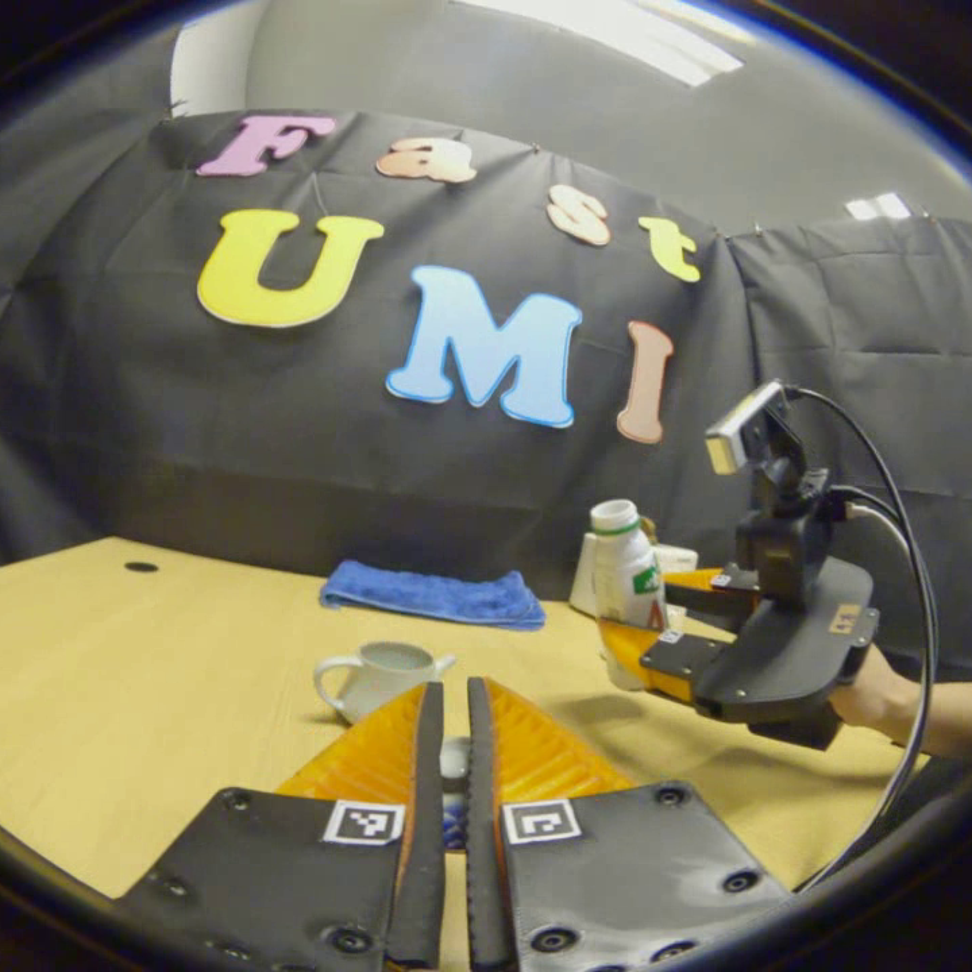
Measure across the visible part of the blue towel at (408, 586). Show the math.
Real span: about 36.4 cm
Edge pixels: (329, 577), (539, 603)
Span in pixels = sqrt((539 - 329)^2 + (603 - 577)^2) = 212 px
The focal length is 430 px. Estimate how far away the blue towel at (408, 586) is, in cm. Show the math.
Depth = focal length * real span / span in pixels = 430 * 36.4 / 212 = 73.8 cm
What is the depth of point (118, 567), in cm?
56.3
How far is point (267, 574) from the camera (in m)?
0.75
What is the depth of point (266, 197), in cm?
70.4
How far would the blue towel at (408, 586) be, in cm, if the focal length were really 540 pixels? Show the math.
Depth = focal length * real span / span in pixels = 540 * 36.4 / 212 = 92.7 cm
